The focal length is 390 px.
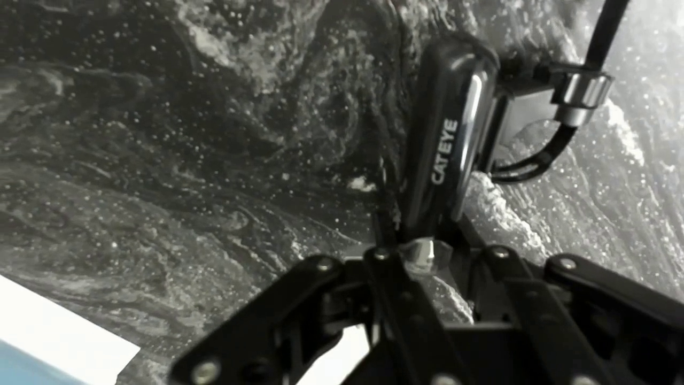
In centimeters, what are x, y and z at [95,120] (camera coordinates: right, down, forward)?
(-10.7, -3.2, 16.8)

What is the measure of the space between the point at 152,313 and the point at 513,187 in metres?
0.21

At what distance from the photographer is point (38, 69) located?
0.16 meters

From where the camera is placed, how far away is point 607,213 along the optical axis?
17.2cm

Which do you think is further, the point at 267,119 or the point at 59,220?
the point at 59,220

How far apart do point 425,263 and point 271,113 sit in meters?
0.09

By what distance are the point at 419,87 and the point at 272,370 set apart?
3.64 inches

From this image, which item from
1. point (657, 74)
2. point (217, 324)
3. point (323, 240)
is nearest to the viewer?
point (657, 74)

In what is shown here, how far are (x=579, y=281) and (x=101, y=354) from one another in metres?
0.26

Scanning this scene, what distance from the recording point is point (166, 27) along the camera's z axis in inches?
5.76

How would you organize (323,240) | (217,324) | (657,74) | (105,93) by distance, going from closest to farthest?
(657,74)
(105,93)
(323,240)
(217,324)

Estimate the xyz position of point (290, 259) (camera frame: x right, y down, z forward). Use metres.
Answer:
(-0.028, 0.034, 0.202)

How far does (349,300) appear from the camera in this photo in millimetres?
120

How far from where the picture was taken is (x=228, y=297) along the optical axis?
22.0 cm

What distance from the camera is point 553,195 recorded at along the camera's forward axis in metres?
0.17

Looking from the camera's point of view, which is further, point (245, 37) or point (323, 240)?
point (323, 240)

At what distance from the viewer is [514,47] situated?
14.0 centimetres

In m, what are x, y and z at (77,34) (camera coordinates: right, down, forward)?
(-0.102, -0.061, 0.150)

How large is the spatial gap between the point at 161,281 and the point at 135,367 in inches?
3.47

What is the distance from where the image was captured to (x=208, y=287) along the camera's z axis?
217mm

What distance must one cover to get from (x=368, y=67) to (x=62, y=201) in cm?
16.3

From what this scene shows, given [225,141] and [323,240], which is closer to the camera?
[225,141]

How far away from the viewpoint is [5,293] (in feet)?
0.74
